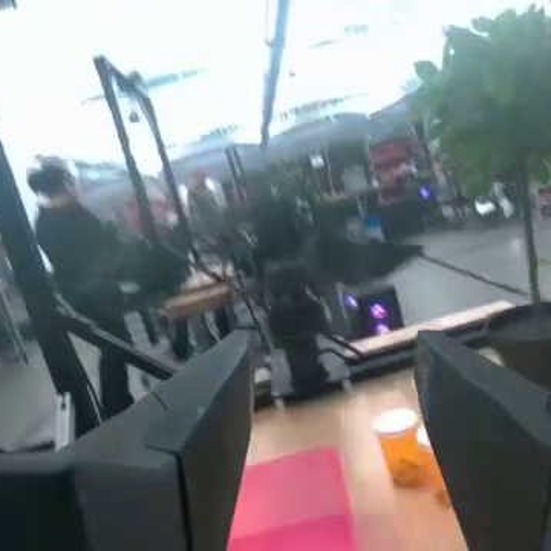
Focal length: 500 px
Operator: How far are the gripper fingertips from the white cap at 395,421 in centimeters? Reply in plain English.
Robot: 42.1 centimeters.
